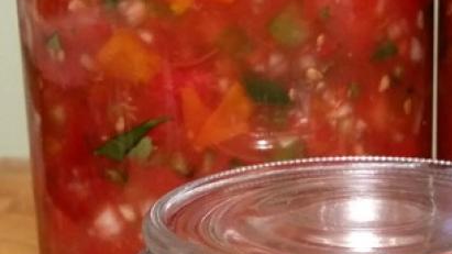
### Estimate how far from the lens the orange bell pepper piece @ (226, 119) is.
It's roughly 0.424 m from the lens.

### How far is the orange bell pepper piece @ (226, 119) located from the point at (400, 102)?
The distance is about 0.045 m.

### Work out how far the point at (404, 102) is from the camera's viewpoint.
I'd say 0.449 m.

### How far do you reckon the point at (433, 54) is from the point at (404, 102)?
The distance is about 0.021 m.

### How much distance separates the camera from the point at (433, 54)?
It's roughly 0.466 m from the lens.

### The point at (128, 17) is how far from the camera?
Somewhere near 0.419 m.

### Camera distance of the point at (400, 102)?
0.448 m, roughly.

